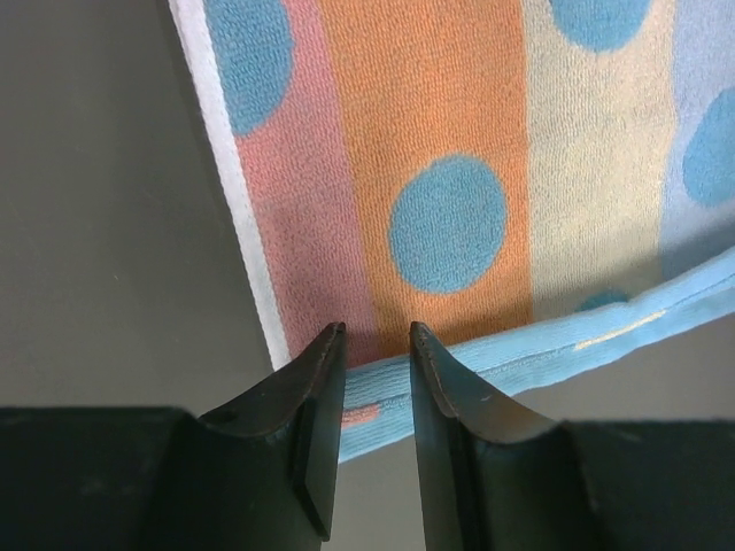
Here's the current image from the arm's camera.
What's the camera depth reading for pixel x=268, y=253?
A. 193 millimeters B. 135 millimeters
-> B.
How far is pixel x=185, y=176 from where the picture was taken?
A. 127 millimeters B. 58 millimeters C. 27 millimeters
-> A.
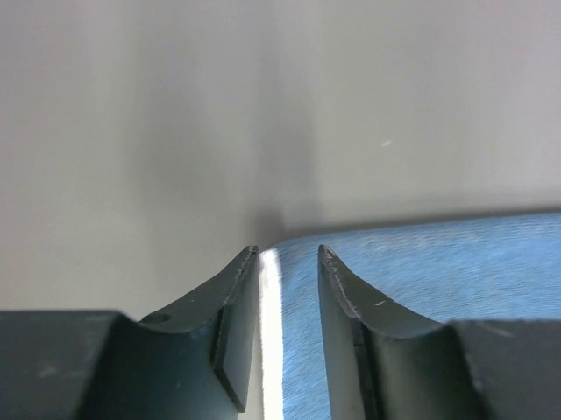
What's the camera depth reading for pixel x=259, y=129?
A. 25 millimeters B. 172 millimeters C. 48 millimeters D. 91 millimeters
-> B.
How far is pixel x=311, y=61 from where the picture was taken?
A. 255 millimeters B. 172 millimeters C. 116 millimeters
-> B.
